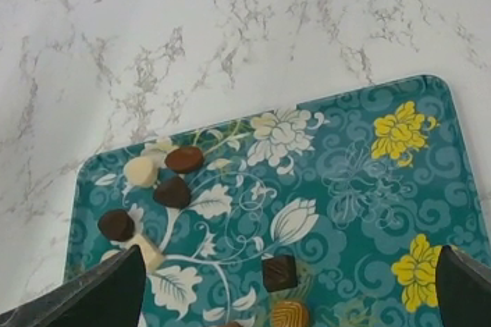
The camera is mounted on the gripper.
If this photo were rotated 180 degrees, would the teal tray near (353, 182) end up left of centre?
yes
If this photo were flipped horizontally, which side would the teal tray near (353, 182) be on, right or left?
left
